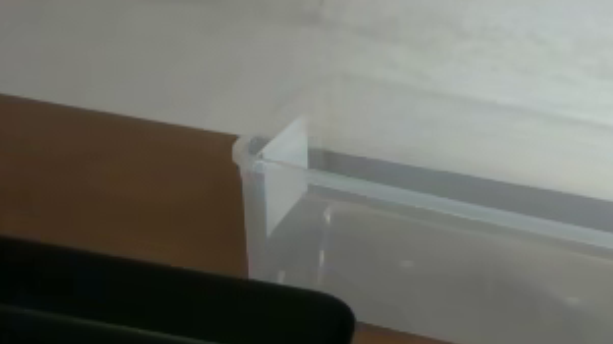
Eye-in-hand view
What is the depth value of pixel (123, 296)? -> 38.1 centimeters
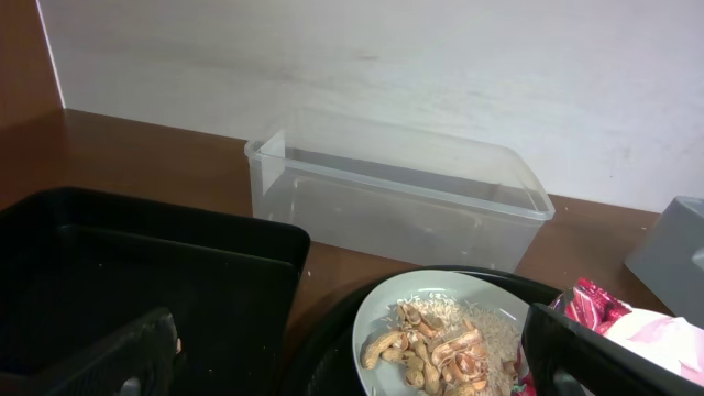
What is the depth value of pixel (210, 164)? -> 53.4 centimeters
